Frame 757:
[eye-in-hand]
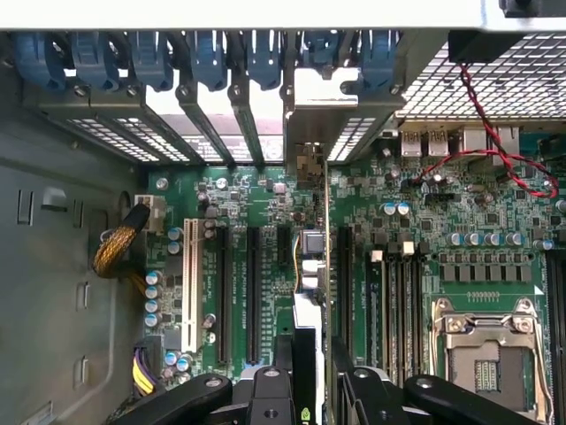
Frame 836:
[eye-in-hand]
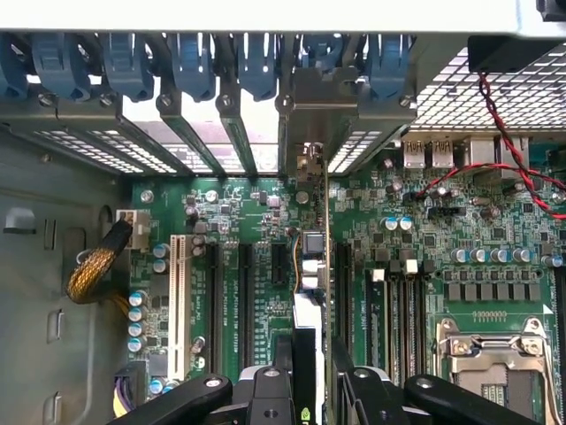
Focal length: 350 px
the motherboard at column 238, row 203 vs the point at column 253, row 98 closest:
the point at column 253, row 98
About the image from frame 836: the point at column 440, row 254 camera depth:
22.6 cm
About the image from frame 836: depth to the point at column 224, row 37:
10.5 cm
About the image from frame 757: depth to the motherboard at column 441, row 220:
24.1 cm
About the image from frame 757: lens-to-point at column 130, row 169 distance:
23.2 cm
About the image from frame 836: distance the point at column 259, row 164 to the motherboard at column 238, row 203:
3.6 cm
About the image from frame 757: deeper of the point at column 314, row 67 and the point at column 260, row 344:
the point at column 260, row 344
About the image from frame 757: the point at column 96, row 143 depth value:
18.2 cm
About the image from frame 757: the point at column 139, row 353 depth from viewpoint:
21.1 cm
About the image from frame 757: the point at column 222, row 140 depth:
19.0 cm
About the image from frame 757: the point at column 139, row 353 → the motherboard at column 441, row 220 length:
21.5 cm
